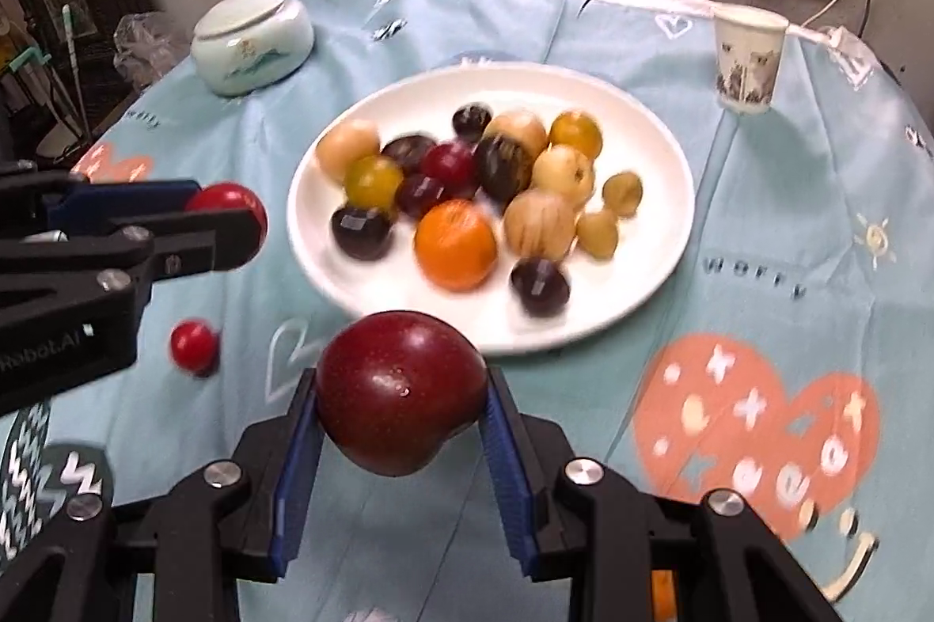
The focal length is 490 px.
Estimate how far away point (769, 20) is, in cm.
27.7
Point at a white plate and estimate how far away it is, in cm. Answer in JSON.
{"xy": [422, 104], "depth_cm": 37.2}
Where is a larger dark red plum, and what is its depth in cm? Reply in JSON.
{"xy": [400, 382], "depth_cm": 10.2}
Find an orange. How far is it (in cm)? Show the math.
Pixel: (457, 250)
Endpoints: (435, 206), (475, 286)
Span in the image = sqrt((475 - 435)^2 + (286 - 206)^2) = 89 px
True span: about 4.7 cm
Depth = focal length * true span / span in the image = 490 * 4.7 / 89 = 25.9 cm
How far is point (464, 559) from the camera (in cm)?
18.6
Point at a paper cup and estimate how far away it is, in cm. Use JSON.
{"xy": [748, 36], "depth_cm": 28.1}
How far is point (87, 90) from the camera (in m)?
1.44
